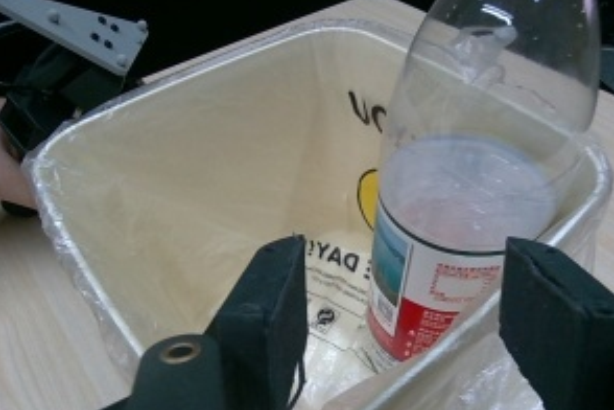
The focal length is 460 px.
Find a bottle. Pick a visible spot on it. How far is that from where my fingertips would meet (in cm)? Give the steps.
Where the fingertips would meet: pixel (400, 266), depth ~ 11.2 cm
Bottle: pixel (493, 103), depth ~ 12.4 cm
Forward = object depth - fingertip depth = 12.4 - 11.2 = 1.2 cm
Right of the fingertips ~ 2.7 cm
Down from the fingertips ~ -4.4 cm
Straight-line distance = sqrt(forward**2 + right**2 + down**2) = sqrt(1.2**2 + 2.7**2 + (-4.4)**2) = 5.3 cm
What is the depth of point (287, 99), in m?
0.232
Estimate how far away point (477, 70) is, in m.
0.120
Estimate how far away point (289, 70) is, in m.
0.223
